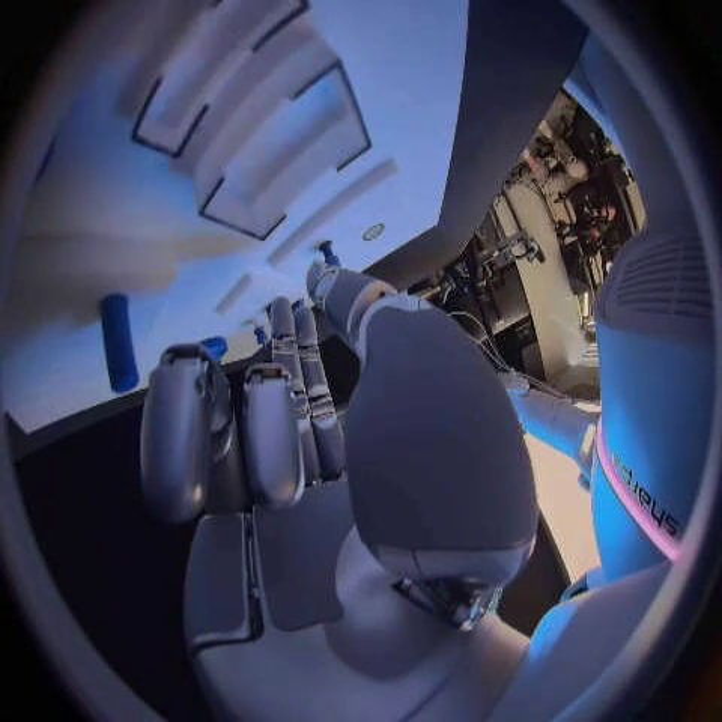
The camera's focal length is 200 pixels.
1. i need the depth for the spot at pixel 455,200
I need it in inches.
About 8.1 in from the camera.
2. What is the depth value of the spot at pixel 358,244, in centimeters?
Around 19.5 cm.
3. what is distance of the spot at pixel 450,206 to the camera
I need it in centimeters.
I'd say 21.6 cm.
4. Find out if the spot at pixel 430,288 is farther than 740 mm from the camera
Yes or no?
Yes.
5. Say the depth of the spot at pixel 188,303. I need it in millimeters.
126 mm, roughly.
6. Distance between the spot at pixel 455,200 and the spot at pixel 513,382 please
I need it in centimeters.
I'd say 39.5 cm.
